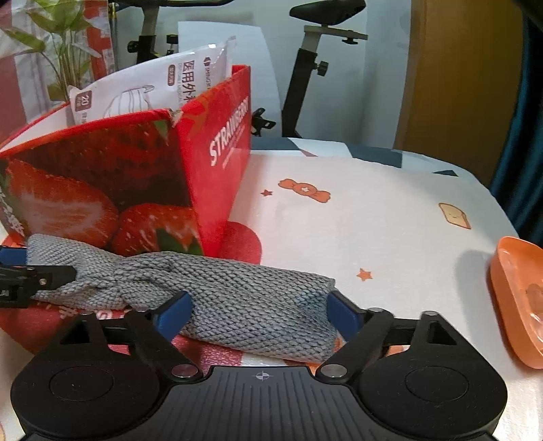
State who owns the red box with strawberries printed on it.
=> Can't tell from the photo.
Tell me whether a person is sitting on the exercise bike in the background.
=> No, nobody is on it.
How far does the camera sit from the spot at (351, 134) (centimeters)?
=> 106.7 centimeters.
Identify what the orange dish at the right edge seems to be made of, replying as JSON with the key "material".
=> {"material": "plastic"}
What depth would a depth sensor at the camera report for the grey cloth seen at (237, 299) (centimeters)?
=> 14.3 centimeters.
